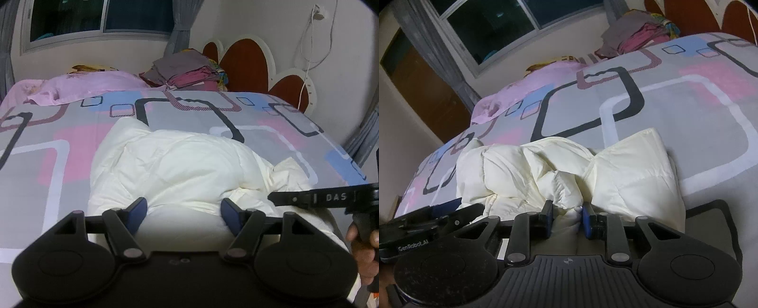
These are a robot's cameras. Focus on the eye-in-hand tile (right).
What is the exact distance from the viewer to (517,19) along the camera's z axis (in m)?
1.309

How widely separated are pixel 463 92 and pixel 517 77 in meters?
0.671

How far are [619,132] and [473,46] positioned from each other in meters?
2.074

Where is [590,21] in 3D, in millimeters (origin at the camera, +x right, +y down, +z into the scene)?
(201, -1401, 1343)

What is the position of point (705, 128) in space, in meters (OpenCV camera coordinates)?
(0.197, -0.049, 0.198)

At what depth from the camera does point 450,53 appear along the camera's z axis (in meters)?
1.353

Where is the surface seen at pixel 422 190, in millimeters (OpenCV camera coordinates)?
(-625, 118, 538)

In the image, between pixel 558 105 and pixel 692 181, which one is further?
pixel 558 105

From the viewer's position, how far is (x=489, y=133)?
1.711 feet

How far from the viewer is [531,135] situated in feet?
1.278

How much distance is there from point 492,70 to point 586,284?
2.119 meters

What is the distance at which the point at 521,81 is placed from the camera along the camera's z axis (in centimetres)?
82.1

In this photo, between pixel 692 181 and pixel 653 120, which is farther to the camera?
pixel 653 120

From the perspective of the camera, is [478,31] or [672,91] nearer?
[672,91]

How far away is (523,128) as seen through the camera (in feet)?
1.402

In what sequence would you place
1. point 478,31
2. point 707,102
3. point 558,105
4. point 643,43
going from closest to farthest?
1. point 707,102
2. point 558,105
3. point 643,43
4. point 478,31

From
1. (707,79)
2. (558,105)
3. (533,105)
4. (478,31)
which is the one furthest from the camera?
(478,31)

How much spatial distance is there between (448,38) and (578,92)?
6.639 ft

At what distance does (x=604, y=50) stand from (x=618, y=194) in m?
1.539

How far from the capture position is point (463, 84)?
161.1cm

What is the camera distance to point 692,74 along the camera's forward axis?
11.02 inches

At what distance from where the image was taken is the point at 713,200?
143 millimetres

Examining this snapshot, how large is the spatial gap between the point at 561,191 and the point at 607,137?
6.50 inches
